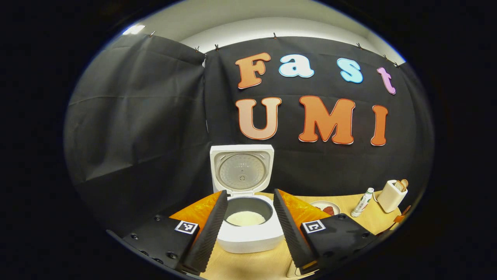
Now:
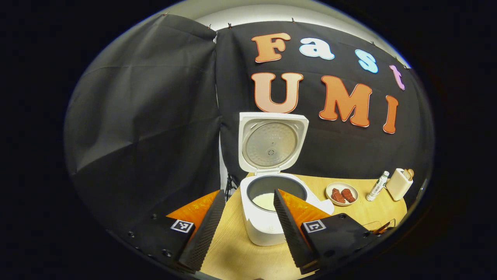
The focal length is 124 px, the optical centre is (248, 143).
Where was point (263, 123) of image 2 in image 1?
[230, 155]
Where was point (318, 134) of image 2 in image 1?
[299, 156]
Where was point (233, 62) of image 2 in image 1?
[219, 88]
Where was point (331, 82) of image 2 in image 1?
[310, 102]
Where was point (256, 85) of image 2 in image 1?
[239, 112]
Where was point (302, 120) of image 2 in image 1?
[267, 150]
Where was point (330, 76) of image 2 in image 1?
[309, 96]
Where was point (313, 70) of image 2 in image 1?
[292, 91]
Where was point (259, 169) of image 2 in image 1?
[234, 191]
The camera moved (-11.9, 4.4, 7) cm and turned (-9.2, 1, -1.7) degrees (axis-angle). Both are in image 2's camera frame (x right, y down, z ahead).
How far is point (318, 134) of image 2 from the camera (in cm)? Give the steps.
In image 1: (299, 156)
Lens distortion: too large to triangulate
Depth ≈ 66.8 cm
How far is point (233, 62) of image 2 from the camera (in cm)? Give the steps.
In image 1: (219, 88)
Lens distortion: too large to triangulate
Depth ≈ 75.8 cm
